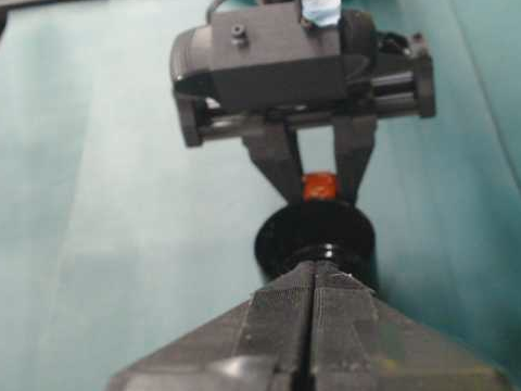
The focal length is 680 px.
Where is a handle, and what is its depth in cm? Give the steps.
Pixel: (319, 187)
Opposite edges: (303, 186), (338, 186)
Span in pixels = 338 − 303 = 35 px
Actual span ≈ 2.2 cm
Distance = focal length × actual span / span in pixels = 680 × 2.2 / 35 = 42.7 cm
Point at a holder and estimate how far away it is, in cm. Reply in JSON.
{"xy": [315, 238], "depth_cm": 43.4}
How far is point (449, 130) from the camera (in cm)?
56.0
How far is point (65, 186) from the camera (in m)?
0.555
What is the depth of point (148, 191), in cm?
54.1
